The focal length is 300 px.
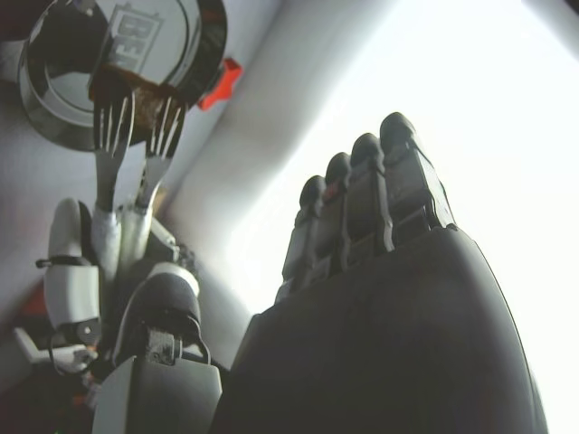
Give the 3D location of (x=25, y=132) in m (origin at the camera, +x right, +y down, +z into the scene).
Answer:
(-0.201, -0.070, 0.206)

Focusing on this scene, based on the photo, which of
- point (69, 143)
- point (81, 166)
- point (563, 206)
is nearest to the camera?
point (69, 143)

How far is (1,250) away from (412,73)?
1.493 feet

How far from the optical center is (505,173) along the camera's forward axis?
35.1 centimetres

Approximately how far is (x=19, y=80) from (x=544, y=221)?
495mm

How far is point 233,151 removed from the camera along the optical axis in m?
0.427

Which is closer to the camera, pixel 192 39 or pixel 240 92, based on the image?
pixel 192 39

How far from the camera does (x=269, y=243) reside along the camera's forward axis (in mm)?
485

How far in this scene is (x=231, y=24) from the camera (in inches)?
11.06

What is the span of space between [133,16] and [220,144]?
0.229 meters

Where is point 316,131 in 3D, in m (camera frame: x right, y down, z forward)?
(0.008, -0.128, 0.384)

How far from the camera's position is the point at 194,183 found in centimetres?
46.9

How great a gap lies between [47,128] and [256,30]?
22.3 cm

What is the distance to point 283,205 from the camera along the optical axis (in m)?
0.447

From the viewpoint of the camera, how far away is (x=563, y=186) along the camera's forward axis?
1.111ft

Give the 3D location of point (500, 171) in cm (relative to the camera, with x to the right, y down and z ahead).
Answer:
(22.6, -7.0, 35.1)

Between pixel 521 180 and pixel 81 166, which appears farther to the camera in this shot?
pixel 521 180

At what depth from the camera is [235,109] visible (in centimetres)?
39.5

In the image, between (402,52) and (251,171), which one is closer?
(402,52)

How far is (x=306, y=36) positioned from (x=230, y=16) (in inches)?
3.64

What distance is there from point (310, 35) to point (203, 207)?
11.59 inches

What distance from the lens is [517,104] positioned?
1.037ft

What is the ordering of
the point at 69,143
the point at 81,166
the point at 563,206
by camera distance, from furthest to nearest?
1. the point at 563,206
2. the point at 81,166
3. the point at 69,143
